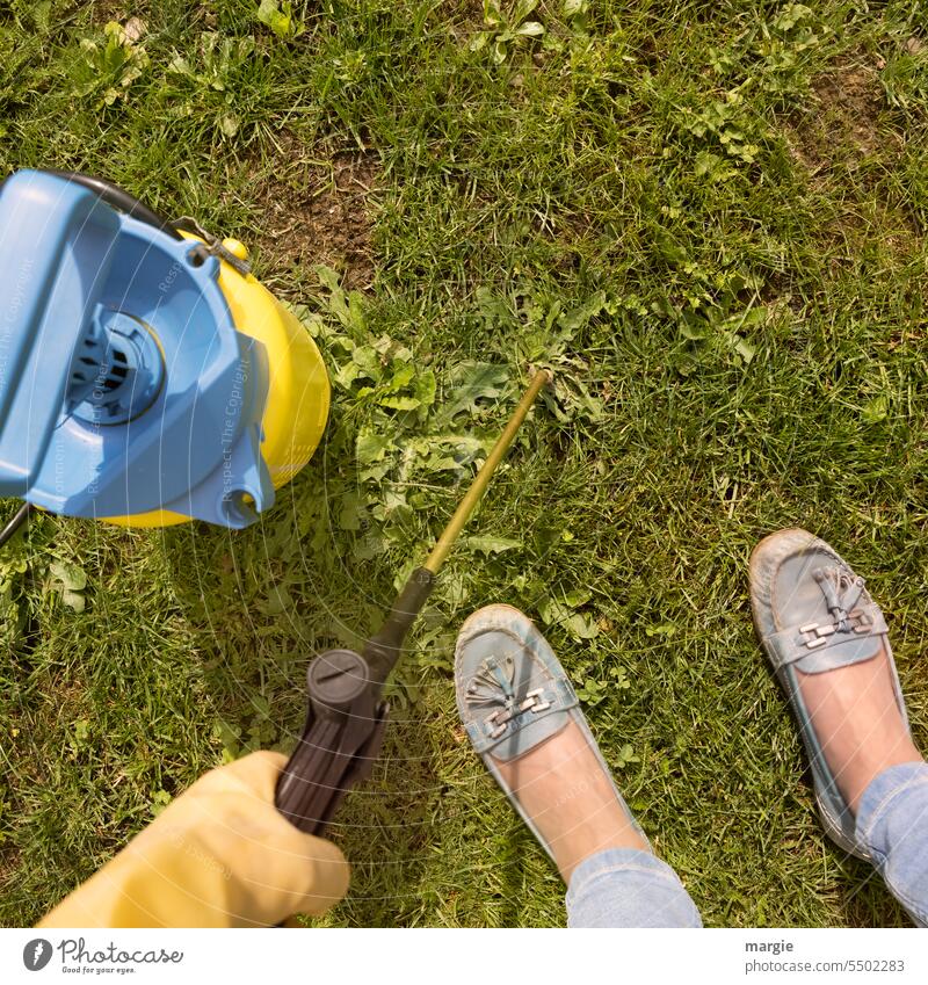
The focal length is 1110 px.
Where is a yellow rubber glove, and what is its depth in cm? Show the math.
Pixel: (212, 861)
Edges: (41, 924), (331, 842)
Size in pixels = sqrt((331 - 41)**2 + (924 - 842)**2) = 301 px
True size ~ 17.7 cm
Depth = focal length * true size / size in pixels = 1110 * 17.7 / 301 = 65.3 cm
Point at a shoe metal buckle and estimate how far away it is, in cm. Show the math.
Pixel: (828, 629)
Edges: (800, 641), (872, 617)
Size in pixels = sqrt((872 - 800)**2 + (641 - 617)**2) = 76 px
True size ~ 5.4 cm
Depth = focal length * true size / size in pixels = 1110 * 5.4 / 76 = 78.9 cm
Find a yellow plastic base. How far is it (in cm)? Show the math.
Pixel: (284, 385)
Edges: (185, 522), (287, 311)
Size in pixels = sqrt((287 - 185)**2 + (522 - 311)**2) = 234 px
True size ~ 14.2 cm
Depth = focal length * true size / size in pixels = 1110 * 14.2 / 234 = 67.4 cm
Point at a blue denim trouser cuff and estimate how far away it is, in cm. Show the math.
Pixel: (628, 892)
Edges: (570, 885), (691, 900)
Size in pixels = sqrt((691 - 570)**2 + (900 - 885)**2) = 122 px
True size ~ 8.5 cm
Depth = focal length * true size / size in pixels = 1110 * 8.5 / 122 = 77.3 cm
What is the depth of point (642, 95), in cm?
79.6
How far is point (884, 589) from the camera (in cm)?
80.4
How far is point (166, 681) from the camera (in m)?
0.81
